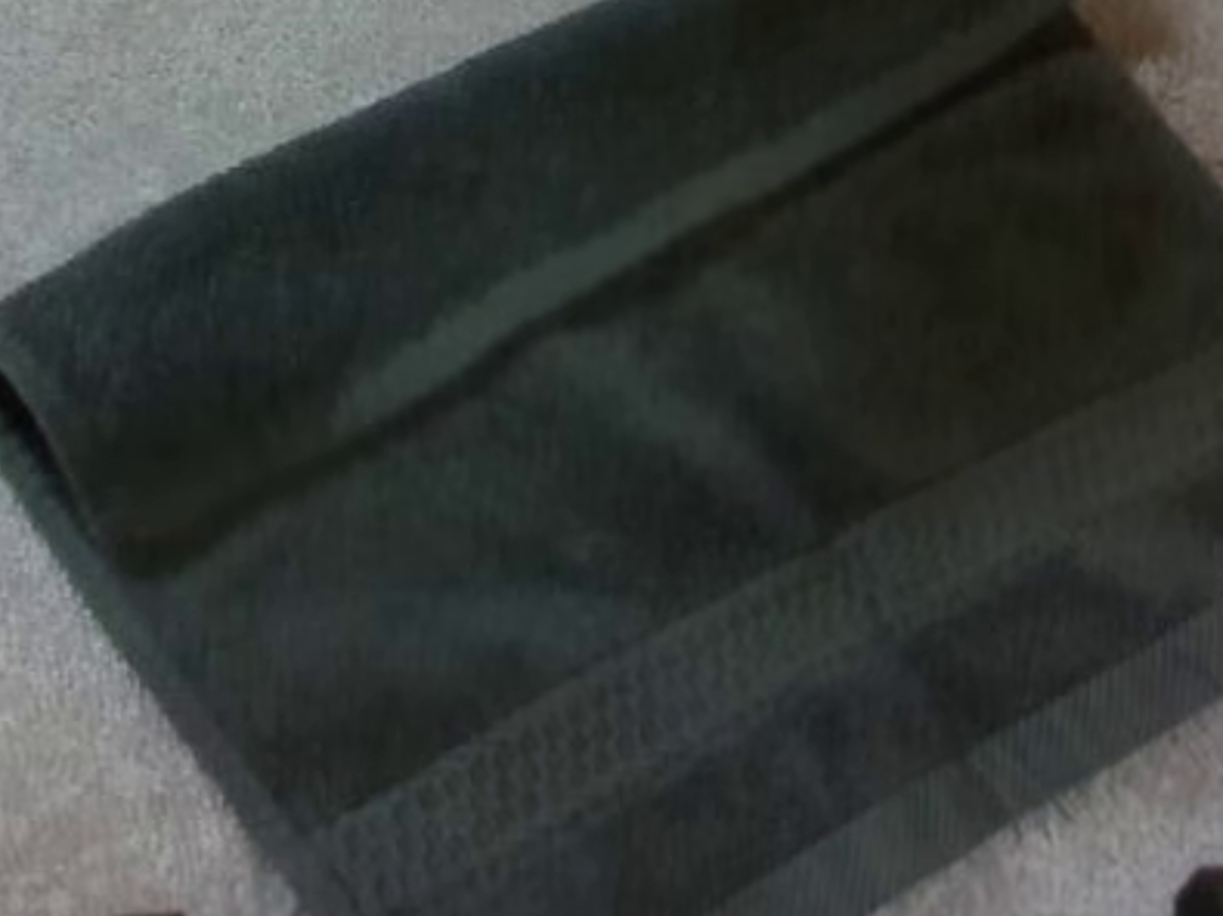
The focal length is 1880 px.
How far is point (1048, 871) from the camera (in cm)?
36.9
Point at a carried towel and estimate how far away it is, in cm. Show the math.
Position in the image: (642, 484)
Opposite edges: (197, 751), (1184, 151)
Span in pixels = sqrt((1184 - 197)^2 + (751 - 151)^2) = 1155 px
True span: about 25.7 cm
Distance = focal length * true span / span in pixels = 1880 * 25.7 / 1155 = 41.8 cm
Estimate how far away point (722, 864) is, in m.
0.360
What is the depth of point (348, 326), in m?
0.392
